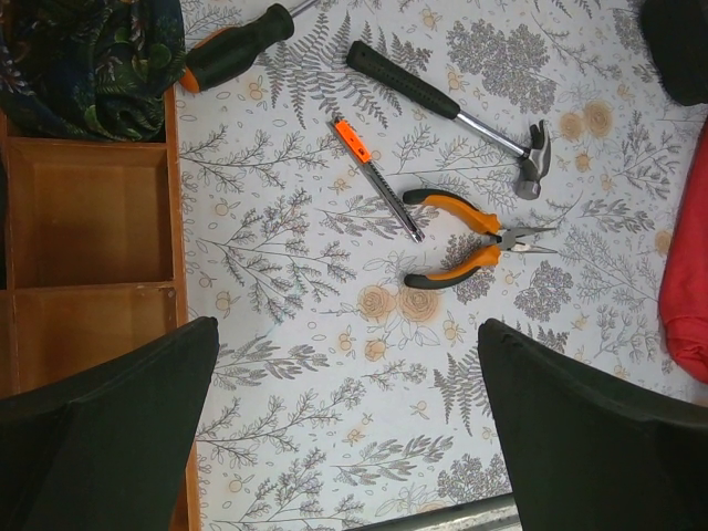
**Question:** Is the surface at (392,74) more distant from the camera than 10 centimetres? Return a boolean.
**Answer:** true

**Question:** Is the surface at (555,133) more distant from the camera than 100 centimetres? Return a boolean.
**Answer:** false

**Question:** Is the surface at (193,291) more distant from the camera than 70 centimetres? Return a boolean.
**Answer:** false

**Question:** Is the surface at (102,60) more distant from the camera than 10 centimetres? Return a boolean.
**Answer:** true

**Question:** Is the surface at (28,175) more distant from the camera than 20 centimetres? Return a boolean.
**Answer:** true

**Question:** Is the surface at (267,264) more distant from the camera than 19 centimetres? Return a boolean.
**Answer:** true

